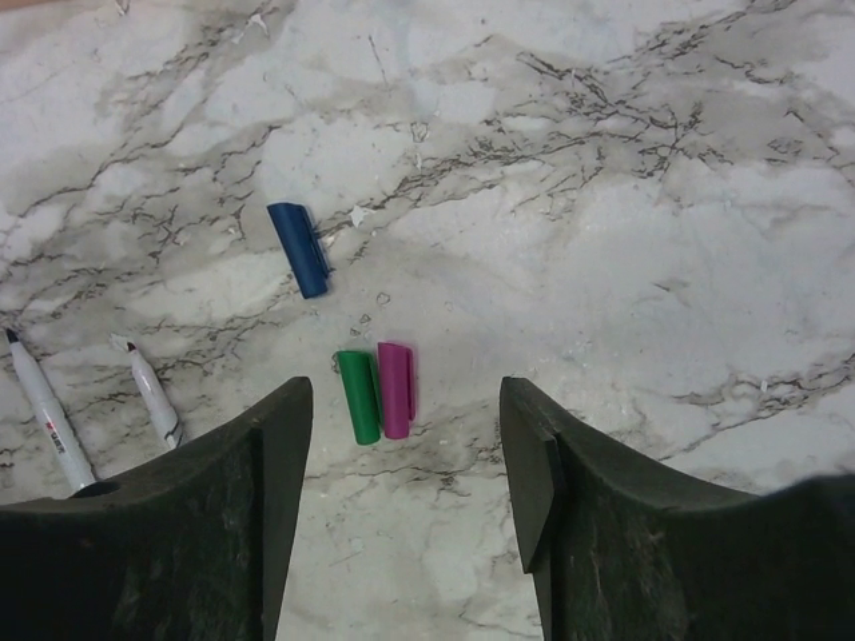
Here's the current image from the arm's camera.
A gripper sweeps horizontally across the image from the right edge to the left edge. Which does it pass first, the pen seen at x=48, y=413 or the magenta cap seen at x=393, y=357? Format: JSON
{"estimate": "the magenta cap"}
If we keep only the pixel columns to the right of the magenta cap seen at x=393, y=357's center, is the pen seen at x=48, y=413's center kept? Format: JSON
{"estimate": "no"}
